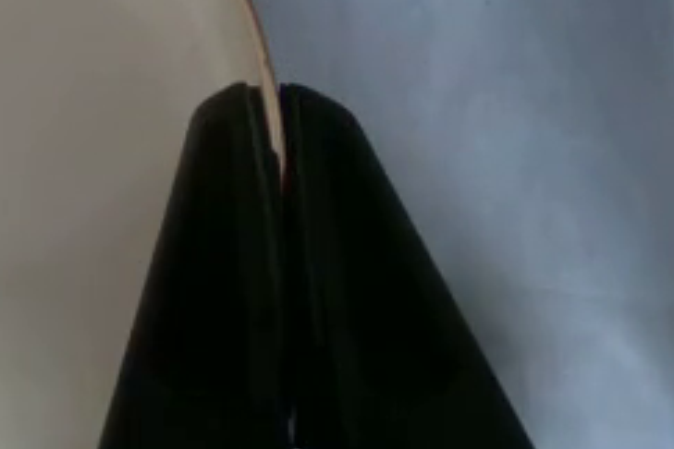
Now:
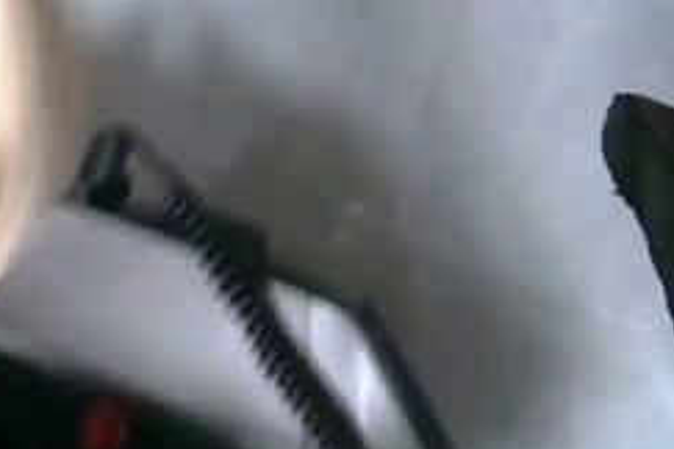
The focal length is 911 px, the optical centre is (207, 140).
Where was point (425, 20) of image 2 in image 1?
[311, 41]
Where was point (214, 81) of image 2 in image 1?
hidden
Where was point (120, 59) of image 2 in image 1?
hidden
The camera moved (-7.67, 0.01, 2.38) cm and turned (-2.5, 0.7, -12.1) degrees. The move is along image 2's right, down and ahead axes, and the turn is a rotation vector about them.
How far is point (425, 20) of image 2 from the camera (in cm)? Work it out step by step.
Same point in image 1: (311, 41)
Lens distortion: small
Without the rotation = (311, 41) rotated by (2.5, -0.7, 12.1) degrees = (323, 24)
Disparity in x = 323 − 425 = -102 px
Pixels from centre = 323 − 207 = 116 px
Depth = (focal length × move right − pixels from centre × move ahead) / disparity = (911 × (-7.67) − 116 × 2.38) / (-102) = (-6987.37 − 276.08) / (-102) = -7263.45 / (-102) = 71.2 cm
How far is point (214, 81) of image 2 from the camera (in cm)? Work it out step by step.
Same point in image 1: hidden, so can't triangulate
Estimated depth ≈ 76.3 cm
